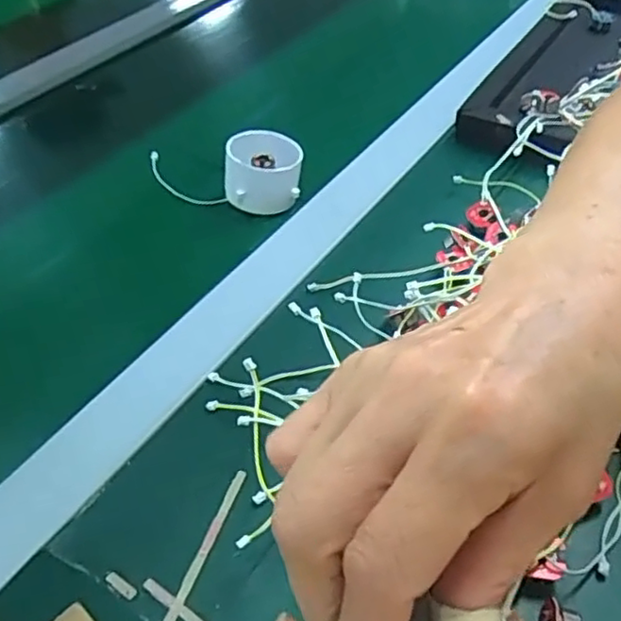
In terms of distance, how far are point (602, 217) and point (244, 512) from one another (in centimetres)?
18.8

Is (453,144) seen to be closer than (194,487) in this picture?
No

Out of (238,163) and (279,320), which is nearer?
(279,320)

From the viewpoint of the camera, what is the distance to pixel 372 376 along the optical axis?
0.542 ft

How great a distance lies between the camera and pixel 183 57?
0.71 m

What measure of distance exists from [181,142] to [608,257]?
0.64 m

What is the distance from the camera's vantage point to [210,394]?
32.6cm

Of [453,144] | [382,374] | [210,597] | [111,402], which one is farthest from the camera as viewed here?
[453,144]

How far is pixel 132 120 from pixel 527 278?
59.9cm

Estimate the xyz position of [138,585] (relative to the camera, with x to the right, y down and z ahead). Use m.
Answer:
(-0.069, 0.111, 0.268)

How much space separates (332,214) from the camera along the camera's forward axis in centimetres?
43.0

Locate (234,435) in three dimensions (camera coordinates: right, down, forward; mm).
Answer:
(-36, 60, 313)

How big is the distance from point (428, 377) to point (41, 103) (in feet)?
1.81

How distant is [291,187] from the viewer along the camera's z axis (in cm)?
43.1

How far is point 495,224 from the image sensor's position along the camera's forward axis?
39.4cm

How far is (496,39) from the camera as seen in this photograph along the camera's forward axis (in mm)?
600

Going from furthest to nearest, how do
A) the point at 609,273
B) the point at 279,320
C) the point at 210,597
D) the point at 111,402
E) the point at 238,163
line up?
the point at 238,163
the point at 279,320
the point at 111,402
the point at 210,597
the point at 609,273

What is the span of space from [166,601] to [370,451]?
0.15 metres

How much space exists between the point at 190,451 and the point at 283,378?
0.191ft

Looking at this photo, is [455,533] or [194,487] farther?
[194,487]

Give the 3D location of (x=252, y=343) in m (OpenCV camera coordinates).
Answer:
(-0.031, 0.017, 0.354)

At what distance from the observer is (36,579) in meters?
0.27

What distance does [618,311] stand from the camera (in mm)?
182
